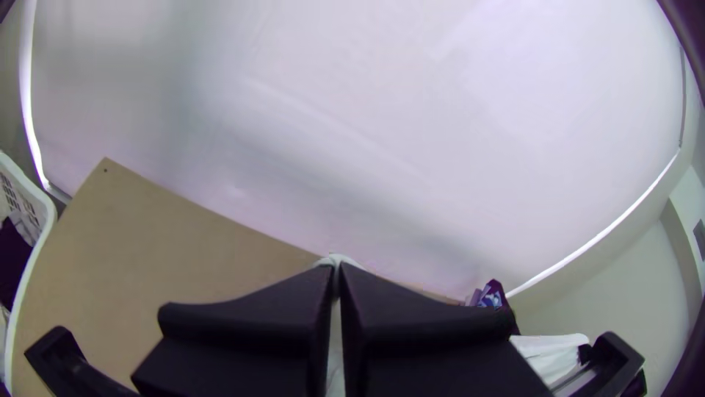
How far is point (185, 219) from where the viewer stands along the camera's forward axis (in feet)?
1.215

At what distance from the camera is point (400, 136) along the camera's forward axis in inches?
15.02

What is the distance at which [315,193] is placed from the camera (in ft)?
1.573

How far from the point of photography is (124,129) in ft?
1.118

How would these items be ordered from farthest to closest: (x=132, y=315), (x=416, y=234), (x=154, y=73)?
(x=416, y=234), (x=154, y=73), (x=132, y=315)

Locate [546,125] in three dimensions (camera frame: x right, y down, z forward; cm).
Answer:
(39.1, -14.3, 32.8)

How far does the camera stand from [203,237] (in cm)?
37.4

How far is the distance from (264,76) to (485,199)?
48.6 cm

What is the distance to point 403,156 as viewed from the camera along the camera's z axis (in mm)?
409

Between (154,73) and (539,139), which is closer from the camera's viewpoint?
(154,73)

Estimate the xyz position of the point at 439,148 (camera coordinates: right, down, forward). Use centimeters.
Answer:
(17.6, -9.2, 39.3)

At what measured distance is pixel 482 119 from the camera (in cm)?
34.3

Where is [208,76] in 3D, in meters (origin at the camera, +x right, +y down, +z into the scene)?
(-0.182, -0.182, 0.298)

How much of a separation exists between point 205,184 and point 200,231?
0.406 feet

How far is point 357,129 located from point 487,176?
27.9 centimetres

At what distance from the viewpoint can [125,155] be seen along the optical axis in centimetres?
38.6

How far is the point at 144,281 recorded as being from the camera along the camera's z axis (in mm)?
273

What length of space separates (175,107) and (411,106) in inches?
14.59

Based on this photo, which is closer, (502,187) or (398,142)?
(398,142)

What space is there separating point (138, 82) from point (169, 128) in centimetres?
10.4

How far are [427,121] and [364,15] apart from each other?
18.6 cm

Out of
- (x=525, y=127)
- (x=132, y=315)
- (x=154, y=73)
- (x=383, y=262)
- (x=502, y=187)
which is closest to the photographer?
(x=132, y=315)

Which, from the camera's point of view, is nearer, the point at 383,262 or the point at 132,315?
the point at 132,315
